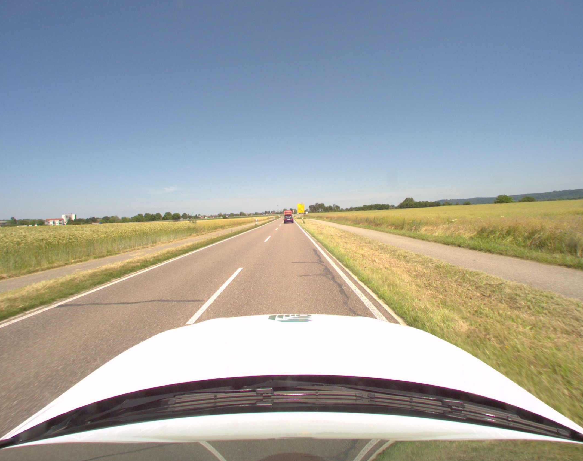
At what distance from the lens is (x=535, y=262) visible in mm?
8422

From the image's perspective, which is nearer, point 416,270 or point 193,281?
point 193,281

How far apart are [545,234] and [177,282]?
1240 cm

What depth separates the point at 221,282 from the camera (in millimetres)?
6130

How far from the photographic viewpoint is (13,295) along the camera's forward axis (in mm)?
2476

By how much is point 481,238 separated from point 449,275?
7640 mm

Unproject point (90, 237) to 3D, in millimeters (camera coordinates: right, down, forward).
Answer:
(-11020, 384, 14223)

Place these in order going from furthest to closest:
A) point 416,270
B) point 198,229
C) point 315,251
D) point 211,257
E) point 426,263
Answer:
point 198,229 → point 315,251 → point 211,257 → point 426,263 → point 416,270

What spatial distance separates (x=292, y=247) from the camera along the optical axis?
40.4 ft

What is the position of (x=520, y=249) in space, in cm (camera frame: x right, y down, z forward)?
(805, 65, 957)

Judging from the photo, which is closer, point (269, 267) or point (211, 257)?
point (269, 267)

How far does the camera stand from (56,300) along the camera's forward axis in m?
2.86

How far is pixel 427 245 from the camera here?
42.5ft

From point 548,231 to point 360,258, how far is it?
7052mm

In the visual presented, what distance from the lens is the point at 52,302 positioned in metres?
2.85

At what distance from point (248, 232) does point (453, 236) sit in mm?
16606

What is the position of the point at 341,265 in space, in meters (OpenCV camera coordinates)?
(1.49, 1.02, 8.05)

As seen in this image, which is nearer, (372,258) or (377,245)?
(372,258)

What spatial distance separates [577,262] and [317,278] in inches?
288

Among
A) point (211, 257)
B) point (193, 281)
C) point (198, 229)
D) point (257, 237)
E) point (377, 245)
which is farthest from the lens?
point (198, 229)

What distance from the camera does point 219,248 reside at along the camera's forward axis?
12.8m

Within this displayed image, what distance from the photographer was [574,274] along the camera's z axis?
682cm

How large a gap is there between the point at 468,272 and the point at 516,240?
612cm
